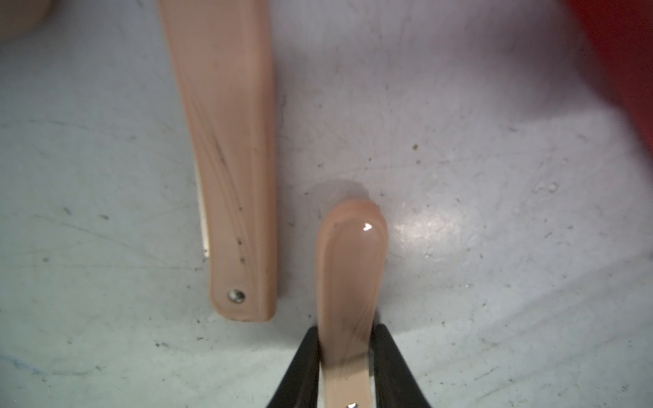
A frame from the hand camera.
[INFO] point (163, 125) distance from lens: 6.1 centimeters
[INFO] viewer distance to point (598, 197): 7.7 centimeters
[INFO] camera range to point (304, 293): 8.5 centimeters
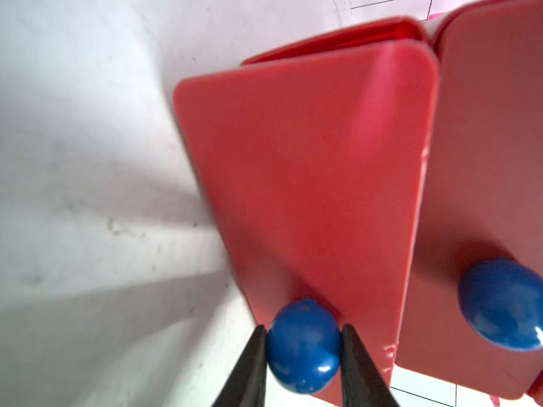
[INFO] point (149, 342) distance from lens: 7.1 centimeters
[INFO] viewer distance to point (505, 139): 6.5 centimeters
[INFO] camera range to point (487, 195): 7.5 centimeters
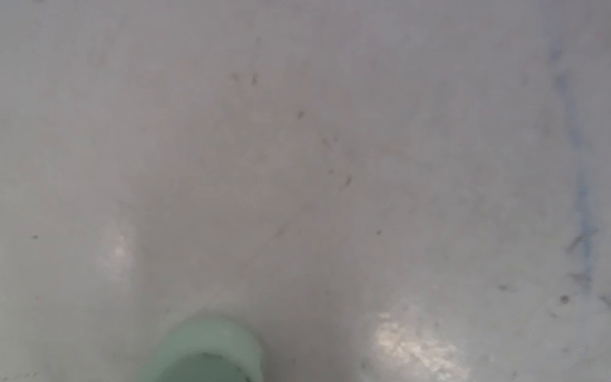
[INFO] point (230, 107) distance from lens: 6.8 centimeters
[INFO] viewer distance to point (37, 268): 7.0 centimeters
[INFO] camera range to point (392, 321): 8.4 centimeters
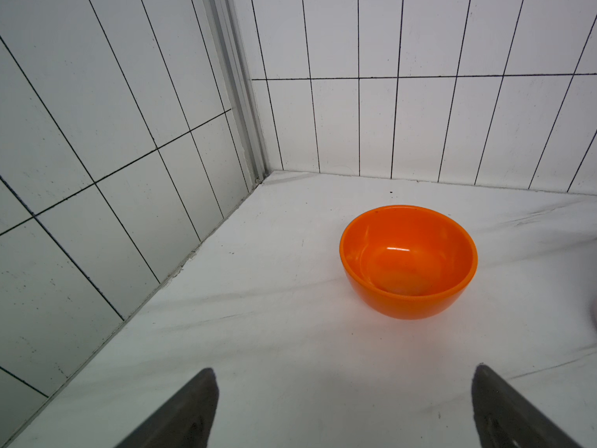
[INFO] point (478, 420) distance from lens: 7.9 centimeters
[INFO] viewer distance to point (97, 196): 30.0 centimeters
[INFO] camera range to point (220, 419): 19.0 centimeters
